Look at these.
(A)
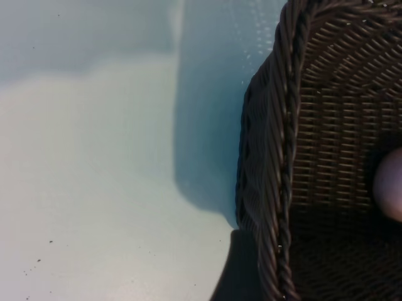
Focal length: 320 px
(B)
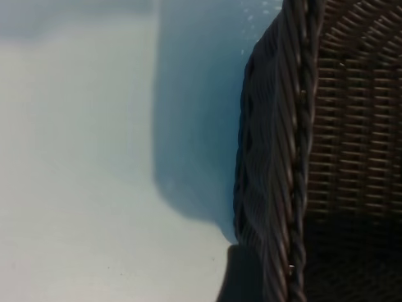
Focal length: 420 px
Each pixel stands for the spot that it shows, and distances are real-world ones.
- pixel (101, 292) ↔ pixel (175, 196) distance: 71 millimetres.
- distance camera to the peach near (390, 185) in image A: 293 millimetres.
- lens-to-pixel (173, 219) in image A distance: 264 millimetres.
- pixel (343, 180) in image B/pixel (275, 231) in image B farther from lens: Pixel (343, 180) in image B.
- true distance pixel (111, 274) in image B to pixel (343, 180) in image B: 166 millimetres.
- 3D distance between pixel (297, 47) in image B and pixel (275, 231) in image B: 79 millimetres.
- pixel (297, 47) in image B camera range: 181 millimetres.
